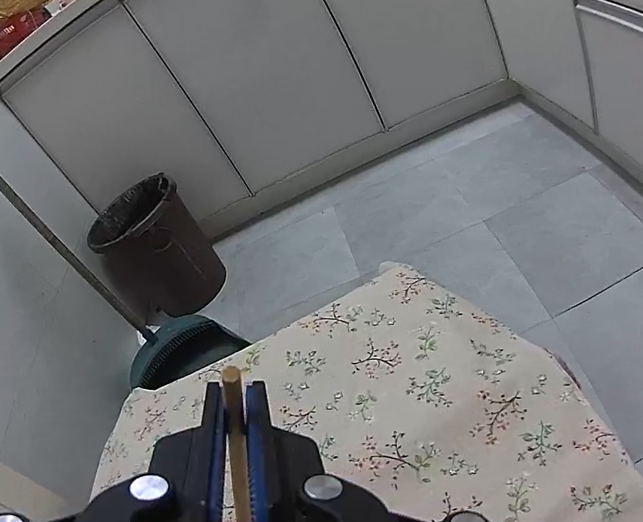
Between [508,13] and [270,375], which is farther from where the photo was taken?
[508,13]

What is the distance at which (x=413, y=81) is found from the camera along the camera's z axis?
114.5 centimetres

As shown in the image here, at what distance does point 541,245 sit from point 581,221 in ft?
0.371

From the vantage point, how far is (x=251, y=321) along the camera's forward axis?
1.055 m

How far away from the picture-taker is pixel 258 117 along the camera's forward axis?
3.704 feet

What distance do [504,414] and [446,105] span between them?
1.006 metres

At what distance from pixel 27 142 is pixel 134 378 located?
0.667 metres

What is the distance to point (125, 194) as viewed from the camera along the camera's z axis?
44.80 inches

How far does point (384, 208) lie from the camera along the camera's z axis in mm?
1144

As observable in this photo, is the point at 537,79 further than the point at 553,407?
Yes

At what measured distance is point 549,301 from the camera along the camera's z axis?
0.767 meters

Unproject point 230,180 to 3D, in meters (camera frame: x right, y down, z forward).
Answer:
(-0.242, -0.219, 1.224)

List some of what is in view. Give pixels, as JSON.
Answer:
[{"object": "wooden chopstick", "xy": [235, 426]}]

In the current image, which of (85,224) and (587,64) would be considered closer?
(587,64)

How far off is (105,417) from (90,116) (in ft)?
2.407

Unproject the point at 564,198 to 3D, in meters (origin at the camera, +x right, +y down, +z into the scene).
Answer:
(0.542, -0.140, 0.917)

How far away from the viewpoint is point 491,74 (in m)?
1.167

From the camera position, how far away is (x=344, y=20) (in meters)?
1.014
